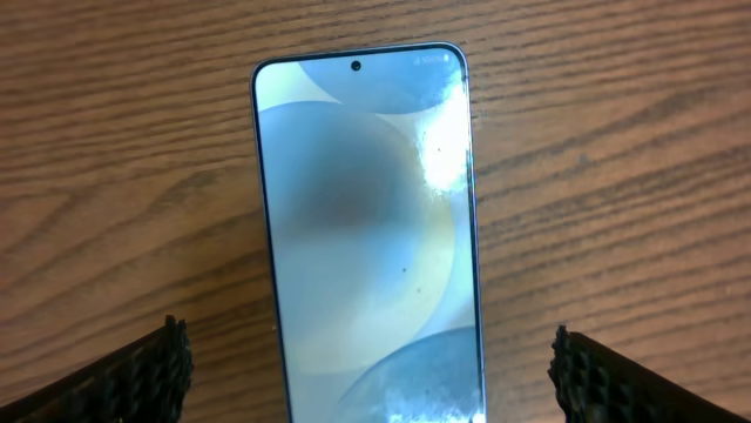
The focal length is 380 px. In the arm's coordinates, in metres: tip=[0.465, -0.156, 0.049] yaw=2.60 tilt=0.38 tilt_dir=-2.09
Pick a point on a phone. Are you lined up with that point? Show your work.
Phone: pixel (360, 111)
Where the gripper would land: (374, 295)
Gap right in the image ≈ -0.006 m
Gap up in the image ≈ 0.066 m
Image right, in the arm's axes = (cos(yaw), sin(yaw)) = (cos(2.60), sin(2.60)) = (-0.857, 0.516)
Image up, in the arm's axes = (-sin(yaw), cos(yaw)) = (-0.516, -0.857)
Move = gap right * image right + gap up * image up = -0.006 * (-0.857, 0.516) + 0.066 * (-0.516, -0.857) = (-0.029, -0.060) m
Target = tip + move = (0.465, -0.156) + (-0.029, -0.060) = (0.436, -0.216) m
Length of the move = sqrt((-0.029)^2 + (-0.060)^2) = 0.067 m
Lined up (within 0.02 m)? 0.067 >= 0.02, so no
